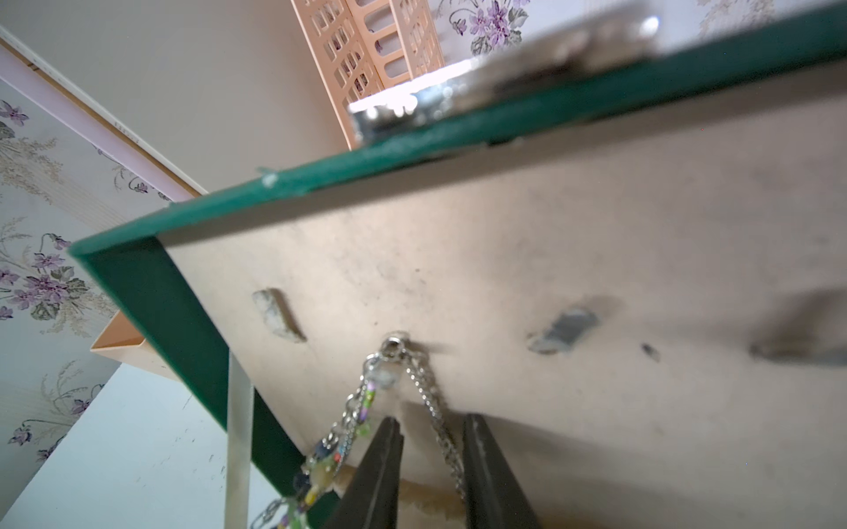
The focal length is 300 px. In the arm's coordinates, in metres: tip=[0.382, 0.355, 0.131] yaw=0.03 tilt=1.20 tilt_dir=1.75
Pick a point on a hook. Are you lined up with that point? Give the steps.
Hook: pixel (395, 344)
Where the gripper would land if lowered vertically: (427, 432)
Offset right in the picture ≈ 0.001 m
Offset up in the picture ≈ 0.015 m
Picture right, in the arm's axes = (cos(yaw), sin(yaw)) = (cos(0.03), sin(0.03)) = (1.000, 0.030)
Picture up, in the arm's axes = (-sin(yaw), cos(yaw)) = (-0.030, 1.000)
Move = offset right × picture right + offset up × picture up = 0.001 × (1.000, 0.030) + 0.015 × (-0.030, 1.000) = (0.001, 0.015) m
Target = tip + move = (0.382, 0.355) + (0.001, 0.015) = (0.383, 0.370) m
Distance to move = √(0.001² + 0.015²) = 0.015 m
Lined up (within 0.02 m)? 0.015 < 0.02, so yes
